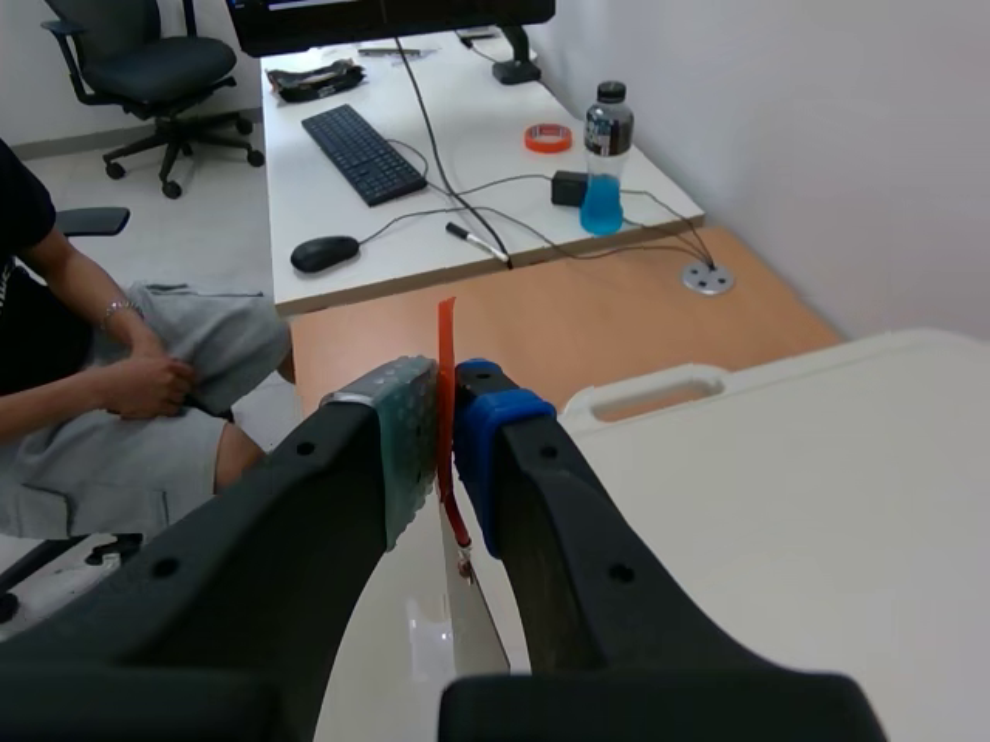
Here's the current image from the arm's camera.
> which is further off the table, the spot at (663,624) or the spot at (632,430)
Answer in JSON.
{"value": "spot at (663,624)"}
